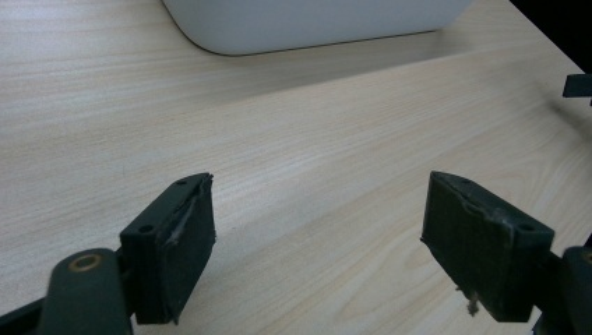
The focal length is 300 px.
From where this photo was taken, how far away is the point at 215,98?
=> The estimated depth of the point at 215,98 from the camera is 0.168 m.
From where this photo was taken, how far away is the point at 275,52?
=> The estimated depth of the point at 275,52 from the camera is 0.207 m.
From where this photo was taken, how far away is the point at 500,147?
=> The estimated depth of the point at 500,147 from the camera is 0.263 m.
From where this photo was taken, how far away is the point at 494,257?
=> The estimated depth of the point at 494,257 from the camera is 0.068 m.
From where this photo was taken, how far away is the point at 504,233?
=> The estimated depth of the point at 504,233 from the camera is 0.066 m.
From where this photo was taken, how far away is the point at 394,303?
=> The estimated depth of the point at 394,303 from the camera is 0.148 m.
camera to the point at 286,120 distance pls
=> From the look of it, the point at 286,120 is 0.180 m from the camera.
